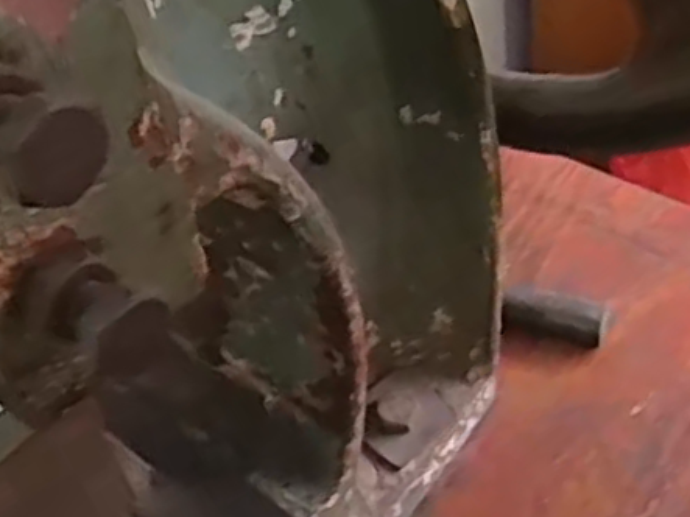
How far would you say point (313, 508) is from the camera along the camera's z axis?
0.369 meters

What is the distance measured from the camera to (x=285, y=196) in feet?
0.906

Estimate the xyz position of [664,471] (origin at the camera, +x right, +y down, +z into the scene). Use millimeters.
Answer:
(145, 95, 443)

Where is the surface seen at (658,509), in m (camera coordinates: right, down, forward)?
(0.138, 0.110, 0.433)

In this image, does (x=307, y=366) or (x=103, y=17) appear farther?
(x=307, y=366)

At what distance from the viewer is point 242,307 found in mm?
366

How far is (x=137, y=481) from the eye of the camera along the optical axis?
14.14 inches

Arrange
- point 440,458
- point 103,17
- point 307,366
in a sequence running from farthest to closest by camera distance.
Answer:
point 440,458
point 307,366
point 103,17

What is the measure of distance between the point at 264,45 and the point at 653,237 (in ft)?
0.967

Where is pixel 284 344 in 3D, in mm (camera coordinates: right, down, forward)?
(-22, 31, 362)

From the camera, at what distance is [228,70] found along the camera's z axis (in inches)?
12.69

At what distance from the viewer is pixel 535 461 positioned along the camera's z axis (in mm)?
458

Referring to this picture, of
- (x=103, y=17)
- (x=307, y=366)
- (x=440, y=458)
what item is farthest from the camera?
(x=440, y=458)

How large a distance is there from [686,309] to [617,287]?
4.0 cm

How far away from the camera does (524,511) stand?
44.1cm

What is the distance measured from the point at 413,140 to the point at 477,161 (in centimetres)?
3.2

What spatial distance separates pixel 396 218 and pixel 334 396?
0.119m

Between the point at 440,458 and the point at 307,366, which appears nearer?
the point at 307,366

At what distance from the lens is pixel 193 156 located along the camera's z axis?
0.782 ft

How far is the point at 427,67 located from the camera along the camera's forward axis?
375 mm

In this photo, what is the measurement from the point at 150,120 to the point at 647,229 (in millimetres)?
407

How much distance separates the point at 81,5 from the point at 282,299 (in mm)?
184
